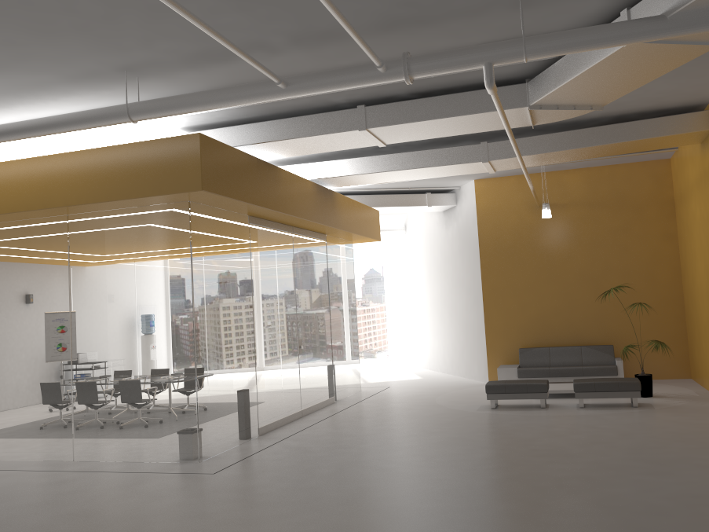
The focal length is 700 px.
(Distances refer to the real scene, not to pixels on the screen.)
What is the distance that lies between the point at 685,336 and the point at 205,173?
10.6 metres

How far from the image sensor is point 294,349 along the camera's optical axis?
11849mm

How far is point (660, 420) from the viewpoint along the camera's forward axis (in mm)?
9715

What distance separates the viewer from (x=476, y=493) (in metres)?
6.60

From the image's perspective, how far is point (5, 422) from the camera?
960 cm

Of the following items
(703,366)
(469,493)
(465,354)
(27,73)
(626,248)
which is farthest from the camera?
(465,354)

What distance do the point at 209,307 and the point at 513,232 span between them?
8188mm

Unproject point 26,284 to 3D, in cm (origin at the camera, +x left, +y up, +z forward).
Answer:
(452, -25, 959)

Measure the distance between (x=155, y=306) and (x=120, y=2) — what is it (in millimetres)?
4171

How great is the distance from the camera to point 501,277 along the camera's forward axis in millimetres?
15257

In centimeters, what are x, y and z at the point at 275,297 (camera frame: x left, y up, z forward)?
(127, -51, 1128)

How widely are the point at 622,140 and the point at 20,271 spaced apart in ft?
29.3

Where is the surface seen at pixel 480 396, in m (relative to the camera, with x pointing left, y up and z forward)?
(-2.38, -2.47, 13.26)

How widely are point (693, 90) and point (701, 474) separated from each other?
5.35m

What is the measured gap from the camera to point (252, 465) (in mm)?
8356

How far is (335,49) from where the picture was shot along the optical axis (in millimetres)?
7254

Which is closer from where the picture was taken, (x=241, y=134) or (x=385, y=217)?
(x=241, y=134)

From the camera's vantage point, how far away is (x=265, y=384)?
10685 millimetres

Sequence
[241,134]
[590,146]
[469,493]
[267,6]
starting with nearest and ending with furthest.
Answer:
1. [267,6]
2. [469,493]
3. [241,134]
4. [590,146]

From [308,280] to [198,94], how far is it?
5892 mm

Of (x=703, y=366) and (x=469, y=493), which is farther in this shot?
(x=703, y=366)

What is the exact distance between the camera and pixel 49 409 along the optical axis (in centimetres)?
938

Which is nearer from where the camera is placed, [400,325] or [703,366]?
[703,366]
